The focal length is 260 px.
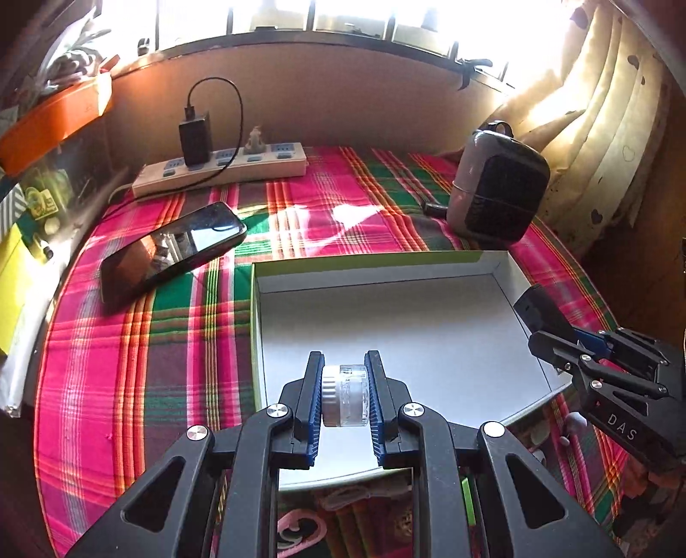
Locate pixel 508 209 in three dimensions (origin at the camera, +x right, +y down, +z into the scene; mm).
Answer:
(188, -94, 247)

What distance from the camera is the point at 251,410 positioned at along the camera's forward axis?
14.8 cm

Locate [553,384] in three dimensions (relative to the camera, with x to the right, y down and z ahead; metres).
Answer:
(0.193, 0.085, 0.174)

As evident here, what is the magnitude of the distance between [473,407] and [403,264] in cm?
12.7

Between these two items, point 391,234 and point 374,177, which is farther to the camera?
point 374,177

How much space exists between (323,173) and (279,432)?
35.1cm

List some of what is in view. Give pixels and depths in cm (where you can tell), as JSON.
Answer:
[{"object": "small clear jar", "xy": [345, 395]}, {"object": "white box", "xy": [429, 339], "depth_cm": 19.7}]

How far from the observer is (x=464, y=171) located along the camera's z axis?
9.43 inches

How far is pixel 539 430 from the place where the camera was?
0.440ft

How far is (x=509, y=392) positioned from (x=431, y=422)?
0.156m

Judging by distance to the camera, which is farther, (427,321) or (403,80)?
(403,80)

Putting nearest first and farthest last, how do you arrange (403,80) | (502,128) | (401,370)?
(401,370)
(502,128)
(403,80)

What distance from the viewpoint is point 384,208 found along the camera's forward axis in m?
0.308

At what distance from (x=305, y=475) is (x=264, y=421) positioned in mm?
87

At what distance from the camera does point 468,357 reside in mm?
191

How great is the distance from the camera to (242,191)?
0.299 m

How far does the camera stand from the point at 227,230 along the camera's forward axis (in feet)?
0.765

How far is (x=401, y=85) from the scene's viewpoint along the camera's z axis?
0.371 m
